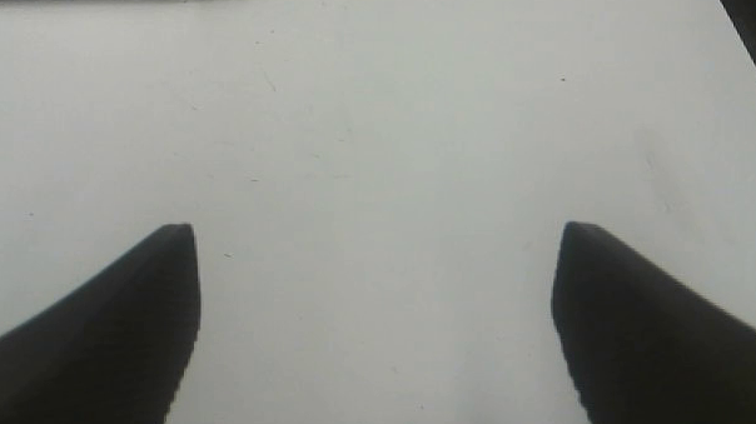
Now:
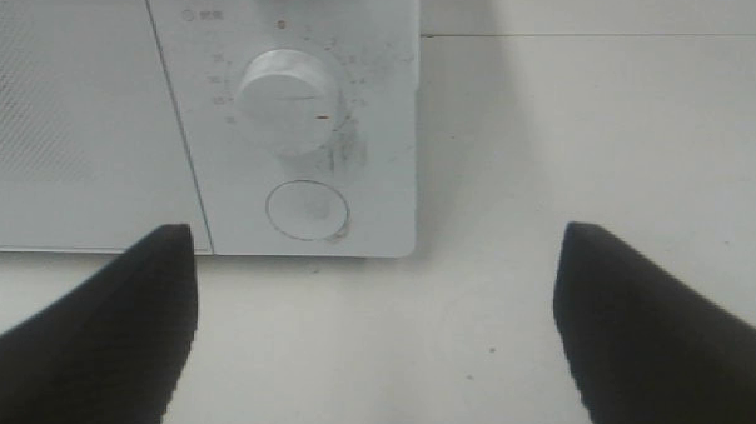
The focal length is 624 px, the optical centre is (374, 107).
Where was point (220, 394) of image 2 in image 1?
[131, 54]
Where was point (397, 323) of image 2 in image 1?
[226, 23]
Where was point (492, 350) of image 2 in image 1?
[274, 32]
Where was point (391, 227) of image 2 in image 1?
out of view
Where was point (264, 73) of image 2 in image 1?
out of view
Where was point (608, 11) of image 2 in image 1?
out of view
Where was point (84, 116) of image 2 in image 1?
out of view
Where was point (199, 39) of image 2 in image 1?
out of view
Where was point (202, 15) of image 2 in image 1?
out of view
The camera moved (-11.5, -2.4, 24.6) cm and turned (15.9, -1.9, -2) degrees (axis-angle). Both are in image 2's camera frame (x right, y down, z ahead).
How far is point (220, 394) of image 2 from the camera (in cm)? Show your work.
Same point in image 1: (131, 54)
Lens distortion: small
With the camera's turn undone = (131, 54) rotated by (-15.9, 1.9, 2) degrees = (151, 220)
Disparity in y = 220 - 394 = -174 px
Pixels from centre = 220 - 107 = 113 px
Depth = (focal length · move down - pixels from centre · move ahead) / disparity = (624 · (-2.4) - 113 · 24.6) / (-174) = (-1497.6 - 2779.8) / (-174) = -4277.4 / (-174) = 24.6 cm
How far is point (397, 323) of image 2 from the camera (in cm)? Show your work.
Same point in image 1: (226, 23)
Lens distortion: small
With the camera's turn undone = (226, 23) rotated by (-15.9, 1.9, 2) degrees = (248, 192)
Disparity in x = 248 - 397 = -149 px
Pixels from centre = 248 - 374 = -126 px
Depth = (focal length · move right - pixels from centre · move ahead) / disparity = (624 · (-11.5) - (-126) · 24.6) / (-149) = (-7176 - (-3099.6)) / (-149) = -4076.4 / (-149) = 27.4 cm
